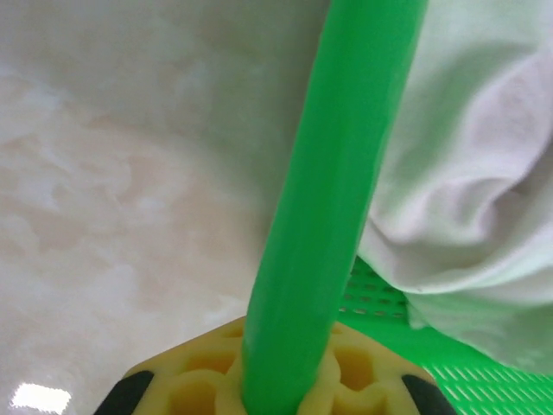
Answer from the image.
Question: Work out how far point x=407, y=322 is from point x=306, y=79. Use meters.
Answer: 0.137 meters.

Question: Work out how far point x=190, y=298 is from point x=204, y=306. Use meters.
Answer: 0.008 meters.

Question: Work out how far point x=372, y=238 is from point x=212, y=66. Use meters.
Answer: 0.099 meters.

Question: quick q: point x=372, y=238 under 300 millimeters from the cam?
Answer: Yep.

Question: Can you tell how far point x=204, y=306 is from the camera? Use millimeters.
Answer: 158 millimeters.

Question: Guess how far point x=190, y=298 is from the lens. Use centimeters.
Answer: 15.6 centimeters.

